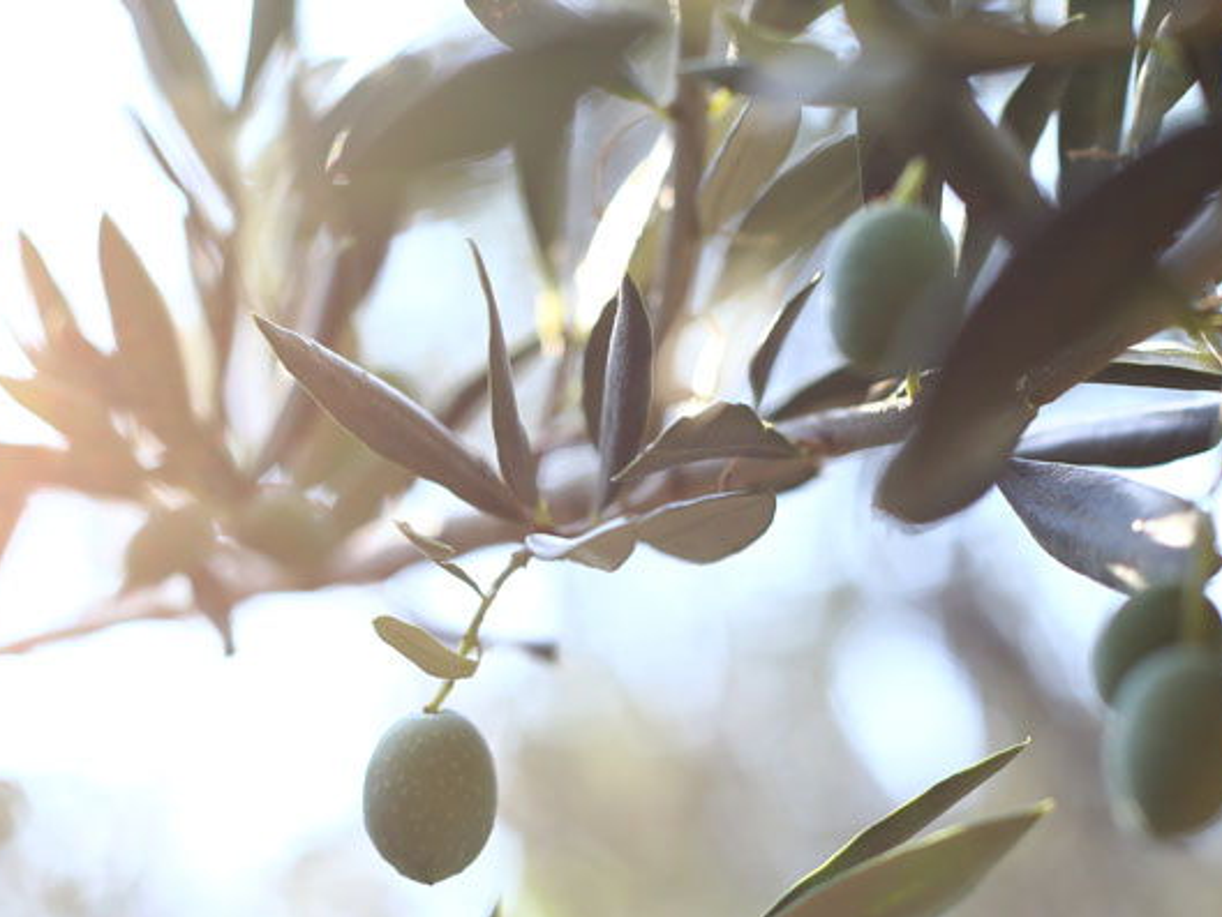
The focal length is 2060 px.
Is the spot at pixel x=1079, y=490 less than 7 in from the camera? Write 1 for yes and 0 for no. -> 0
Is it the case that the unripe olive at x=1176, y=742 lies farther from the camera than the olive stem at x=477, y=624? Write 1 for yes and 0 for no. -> 0
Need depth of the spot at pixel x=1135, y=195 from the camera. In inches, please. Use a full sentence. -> From the viewpoint of this photo, the spot at pixel x=1135, y=195 is 7.1 in away.
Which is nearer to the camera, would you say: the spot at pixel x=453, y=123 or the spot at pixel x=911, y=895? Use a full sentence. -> In the depth comparison of the spot at pixel x=453, y=123 and the spot at pixel x=911, y=895, the closer one is the spot at pixel x=911, y=895.
